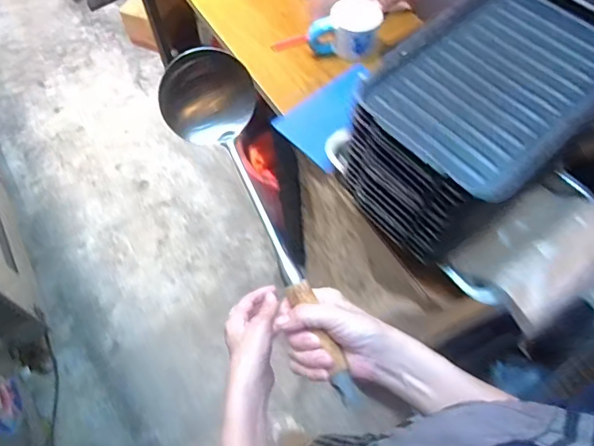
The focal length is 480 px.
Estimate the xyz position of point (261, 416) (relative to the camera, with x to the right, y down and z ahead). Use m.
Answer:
(-0.035, 0.187, 0.460)

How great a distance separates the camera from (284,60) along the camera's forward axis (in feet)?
3.03

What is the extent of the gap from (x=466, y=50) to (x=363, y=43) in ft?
0.99

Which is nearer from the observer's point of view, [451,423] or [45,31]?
[451,423]

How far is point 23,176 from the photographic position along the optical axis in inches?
63.28

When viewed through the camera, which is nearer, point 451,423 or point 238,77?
point 451,423

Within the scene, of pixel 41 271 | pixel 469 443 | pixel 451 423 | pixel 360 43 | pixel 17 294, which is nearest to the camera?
pixel 469 443

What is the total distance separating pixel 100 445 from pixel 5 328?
407mm

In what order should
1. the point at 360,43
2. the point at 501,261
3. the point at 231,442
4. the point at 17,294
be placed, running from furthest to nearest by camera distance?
the point at 17,294 > the point at 360,43 > the point at 501,261 > the point at 231,442

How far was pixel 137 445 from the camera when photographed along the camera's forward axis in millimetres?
1208

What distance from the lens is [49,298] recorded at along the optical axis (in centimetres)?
140.4

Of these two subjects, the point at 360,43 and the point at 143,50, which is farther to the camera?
the point at 143,50

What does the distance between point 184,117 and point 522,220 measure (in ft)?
1.63

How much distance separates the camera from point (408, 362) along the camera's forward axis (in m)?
0.43

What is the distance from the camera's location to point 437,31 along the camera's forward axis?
604mm

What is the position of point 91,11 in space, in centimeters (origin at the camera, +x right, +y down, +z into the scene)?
(-85.5, -87.7, 192.5)

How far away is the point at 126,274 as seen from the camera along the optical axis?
4.733 feet

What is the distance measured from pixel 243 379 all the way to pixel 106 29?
185.8 cm

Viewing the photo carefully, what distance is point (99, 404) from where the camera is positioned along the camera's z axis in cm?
128.1

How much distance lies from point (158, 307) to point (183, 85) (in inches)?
41.78

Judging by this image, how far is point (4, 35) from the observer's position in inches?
74.11

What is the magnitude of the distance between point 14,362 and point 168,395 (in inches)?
15.76

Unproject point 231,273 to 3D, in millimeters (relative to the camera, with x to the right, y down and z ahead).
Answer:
(-202, 155, 1441)
